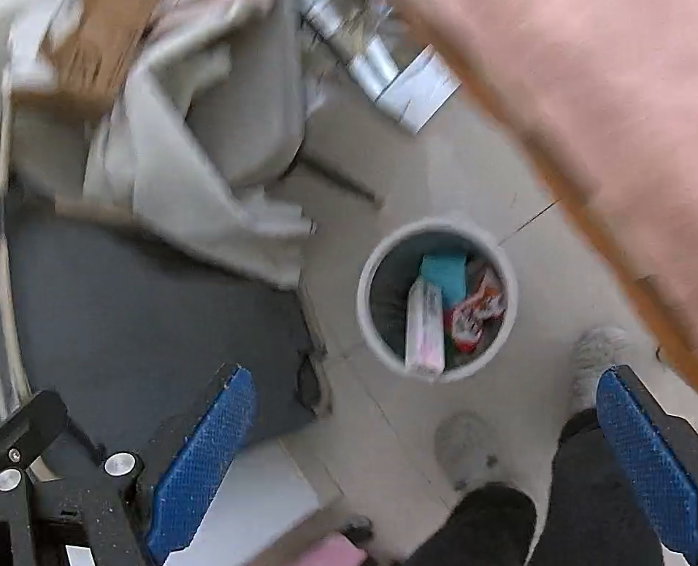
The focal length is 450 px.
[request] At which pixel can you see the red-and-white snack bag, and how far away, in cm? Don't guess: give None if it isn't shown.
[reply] (477, 308), 73.3 cm
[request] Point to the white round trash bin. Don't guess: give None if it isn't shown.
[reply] (371, 326)
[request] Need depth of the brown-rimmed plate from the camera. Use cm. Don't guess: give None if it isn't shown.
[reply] None
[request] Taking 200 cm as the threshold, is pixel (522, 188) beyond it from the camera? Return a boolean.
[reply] false
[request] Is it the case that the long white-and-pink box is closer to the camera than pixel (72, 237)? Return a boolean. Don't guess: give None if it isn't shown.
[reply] false
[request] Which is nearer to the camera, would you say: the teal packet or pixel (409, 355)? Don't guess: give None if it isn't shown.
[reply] pixel (409, 355)
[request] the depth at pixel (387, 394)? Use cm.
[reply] ~95.8 cm
